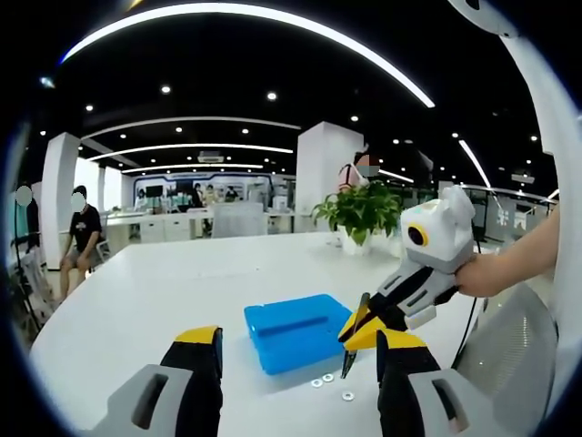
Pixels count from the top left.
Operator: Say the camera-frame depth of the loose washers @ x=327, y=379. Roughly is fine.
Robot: Around 21 cm.
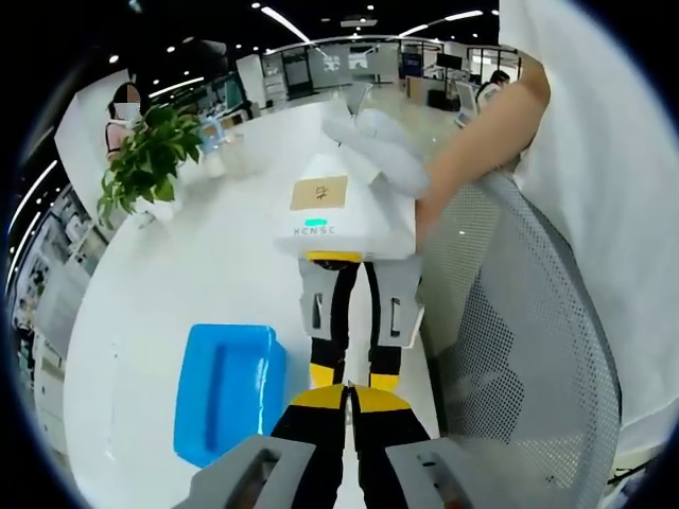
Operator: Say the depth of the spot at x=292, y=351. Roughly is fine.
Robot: Around 25 cm.
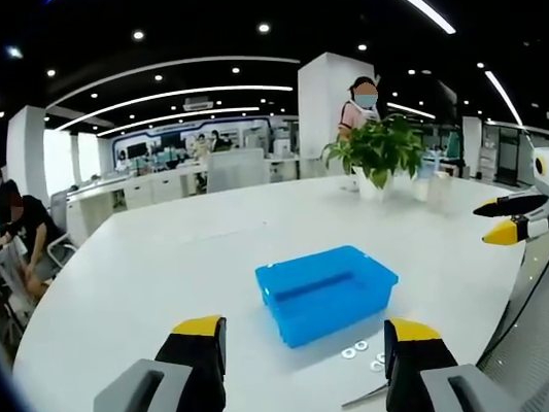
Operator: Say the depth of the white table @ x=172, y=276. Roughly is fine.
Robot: Around 39 cm.
